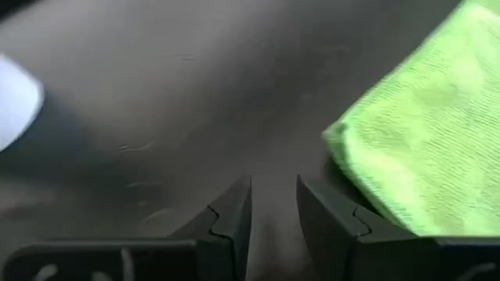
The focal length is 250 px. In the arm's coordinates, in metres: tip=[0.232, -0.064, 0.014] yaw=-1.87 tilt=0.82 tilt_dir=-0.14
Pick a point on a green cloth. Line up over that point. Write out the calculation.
Green cloth: at (414, 139)
Where the gripper would land: (281, 204)
Offset right in the image ≈ 0.072 m
Offset up in the image ≈ 0.028 m
Image right, in the arm's axes = (cos(yaw), sin(yaw)) = (cos(-1.87), sin(-1.87)) = (-0.295, -0.956)
Image up, in the arm's axes = (-sin(yaw), cos(yaw)) = (0.956, -0.295)
Move = offset right × image right + offset up × image up = 0.072 × (-0.295, -0.956) + 0.028 × (0.956, -0.295) = (0.006, -0.077) m
Target = tip + move = (0.232, -0.064) + (0.006, -0.077) = (0.238, -0.141) m
Length of the move = √(0.006² + (-0.077)²) = 0.077 m
Lined up before moving (within 0.02 m)? 0.077 ≥ 0.02, so no
